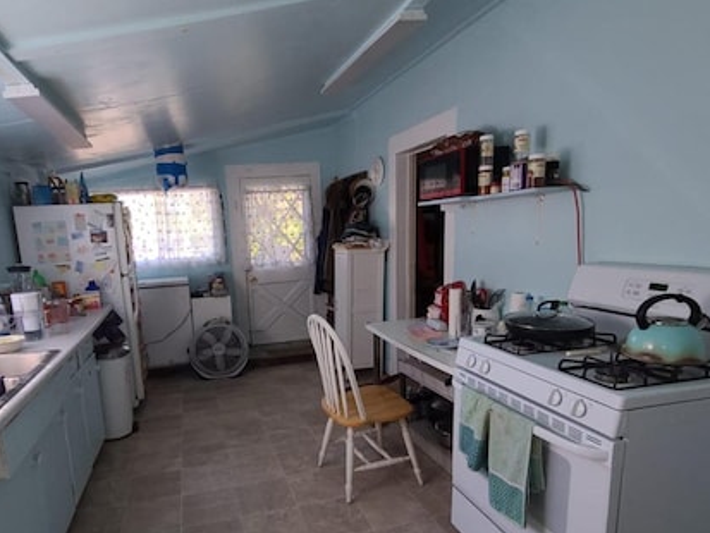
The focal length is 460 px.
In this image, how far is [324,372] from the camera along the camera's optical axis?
2.29 m

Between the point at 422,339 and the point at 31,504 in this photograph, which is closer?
the point at 31,504

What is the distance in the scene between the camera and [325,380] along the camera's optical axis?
2.29m

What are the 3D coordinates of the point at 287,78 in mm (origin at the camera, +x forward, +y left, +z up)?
(2898, 439, 1130)

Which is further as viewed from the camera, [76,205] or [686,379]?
[76,205]

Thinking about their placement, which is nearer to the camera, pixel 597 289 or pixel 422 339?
pixel 597 289

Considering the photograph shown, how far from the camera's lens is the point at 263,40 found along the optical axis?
7.05ft

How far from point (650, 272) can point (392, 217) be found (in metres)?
2.23

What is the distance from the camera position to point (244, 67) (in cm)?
245

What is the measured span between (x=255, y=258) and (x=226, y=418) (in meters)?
2.04

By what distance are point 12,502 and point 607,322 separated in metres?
2.20

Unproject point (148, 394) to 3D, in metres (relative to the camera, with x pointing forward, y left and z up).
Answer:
(3.60, 1.78, -1.10)

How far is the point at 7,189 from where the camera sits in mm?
3113

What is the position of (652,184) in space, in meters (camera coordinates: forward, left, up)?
(1.84, -1.02, 0.27)

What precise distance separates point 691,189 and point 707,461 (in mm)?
868

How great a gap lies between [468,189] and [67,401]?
88.8 inches

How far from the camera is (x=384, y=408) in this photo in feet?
7.67

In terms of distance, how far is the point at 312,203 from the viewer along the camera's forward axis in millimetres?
5006

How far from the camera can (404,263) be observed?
3.84 meters

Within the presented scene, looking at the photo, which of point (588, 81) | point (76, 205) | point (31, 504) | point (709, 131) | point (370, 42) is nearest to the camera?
point (31, 504)

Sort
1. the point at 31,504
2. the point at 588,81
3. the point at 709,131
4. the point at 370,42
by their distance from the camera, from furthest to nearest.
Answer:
the point at 370,42 → the point at 588,81 → the point at 709,131 → the point at 31,504

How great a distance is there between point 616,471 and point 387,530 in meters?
1.10

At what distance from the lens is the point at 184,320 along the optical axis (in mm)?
4167
